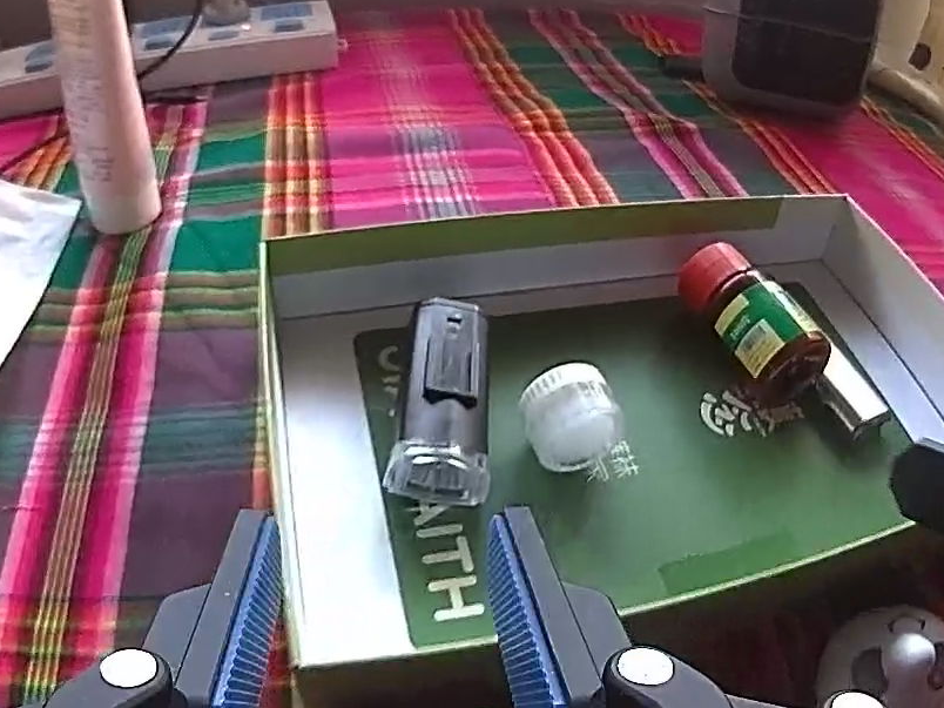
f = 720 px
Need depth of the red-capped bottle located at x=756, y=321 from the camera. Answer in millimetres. The depth is 211 millimetres.
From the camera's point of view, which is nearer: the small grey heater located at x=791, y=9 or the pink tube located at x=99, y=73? That would be the pink tube.
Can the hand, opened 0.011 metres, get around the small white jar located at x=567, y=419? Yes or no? No.
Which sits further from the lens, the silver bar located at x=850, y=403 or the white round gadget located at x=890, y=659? The silver bar lies farther out.
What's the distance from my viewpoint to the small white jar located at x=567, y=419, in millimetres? Roughly 189 millimetres from the viewpoint.
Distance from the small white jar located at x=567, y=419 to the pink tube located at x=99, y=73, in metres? 0.212 metres
